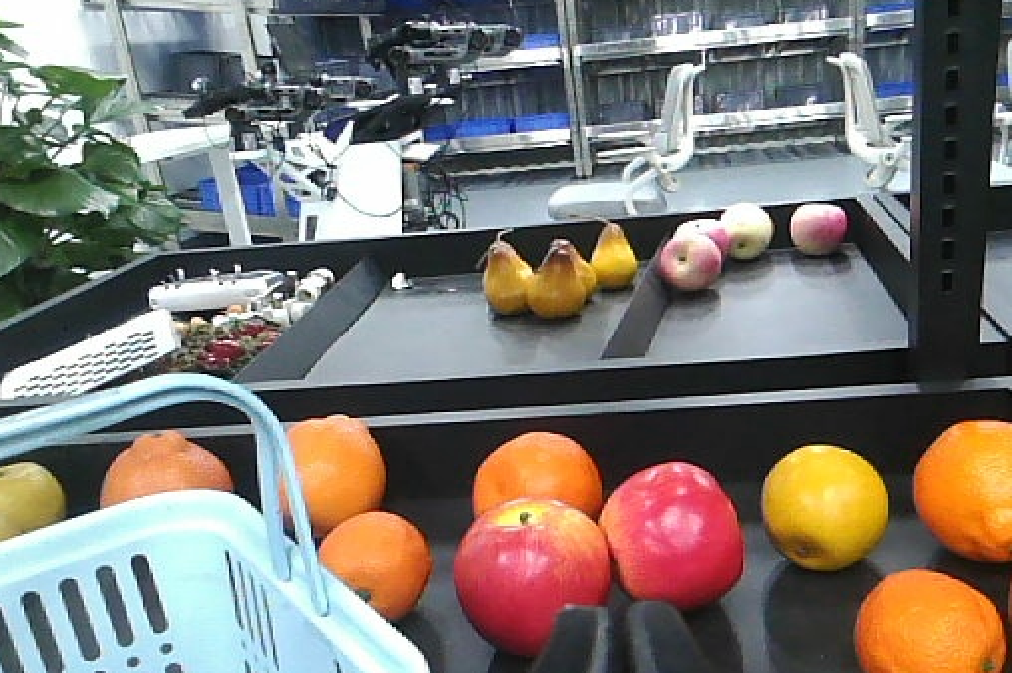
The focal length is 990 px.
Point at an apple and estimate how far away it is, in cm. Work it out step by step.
Location: (530, 558)
Edges: (466, 616), (593, 520)
Apparent span = sqrt((593 - 466)**2 + (616 - 520)**2) = 159 px
True span ~ 9.6 cm
Distance = focal length * true span / apparent span = 990 * 9.6 / 159 = 59.8 cm
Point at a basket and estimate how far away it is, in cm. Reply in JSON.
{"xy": [168, 644], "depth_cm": 52.3}
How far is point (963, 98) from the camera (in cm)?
72.8
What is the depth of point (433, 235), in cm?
158.4
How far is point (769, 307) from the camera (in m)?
1.264
